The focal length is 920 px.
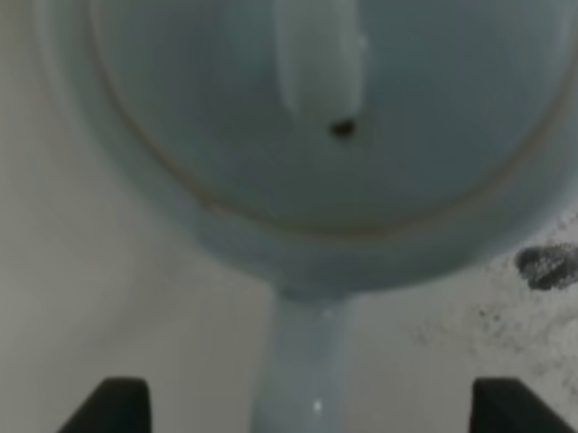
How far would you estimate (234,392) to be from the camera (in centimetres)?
18.8

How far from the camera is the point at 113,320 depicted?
18.6cm

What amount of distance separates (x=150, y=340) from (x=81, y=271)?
1.9 cm

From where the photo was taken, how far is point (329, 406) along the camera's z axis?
0.612 feet

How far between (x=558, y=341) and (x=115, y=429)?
99mm

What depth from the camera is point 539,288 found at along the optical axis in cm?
17.2

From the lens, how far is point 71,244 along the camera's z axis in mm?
181

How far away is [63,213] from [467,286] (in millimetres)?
78

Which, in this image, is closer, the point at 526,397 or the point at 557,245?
the point at 526,397

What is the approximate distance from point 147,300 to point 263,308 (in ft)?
0.076

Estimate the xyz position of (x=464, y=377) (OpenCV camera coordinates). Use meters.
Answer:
(0.034, 0.031, 0.180)

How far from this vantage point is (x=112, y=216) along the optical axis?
0.179m

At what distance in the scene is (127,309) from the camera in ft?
0.606

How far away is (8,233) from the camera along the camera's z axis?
18.2 centimetres

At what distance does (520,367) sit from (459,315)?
0.015m

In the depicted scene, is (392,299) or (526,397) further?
(392,299)

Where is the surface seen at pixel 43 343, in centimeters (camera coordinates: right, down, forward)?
(-5.0, 2.6, 18.9)

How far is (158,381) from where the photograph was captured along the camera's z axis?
7.45 inches

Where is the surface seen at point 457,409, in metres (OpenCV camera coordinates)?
(0.033, 0.037, 0.182)

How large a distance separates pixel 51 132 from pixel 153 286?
3.6cm
